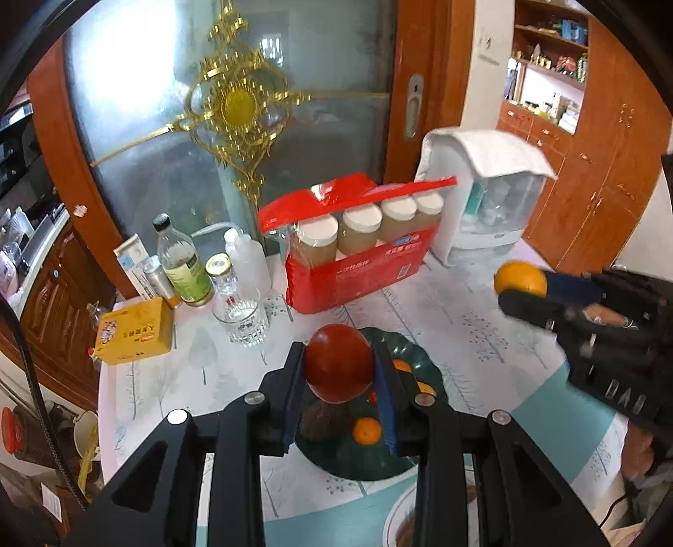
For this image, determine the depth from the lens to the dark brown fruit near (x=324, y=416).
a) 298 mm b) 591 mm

a

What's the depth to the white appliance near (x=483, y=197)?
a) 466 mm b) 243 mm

a

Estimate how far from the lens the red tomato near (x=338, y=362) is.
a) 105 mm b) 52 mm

a

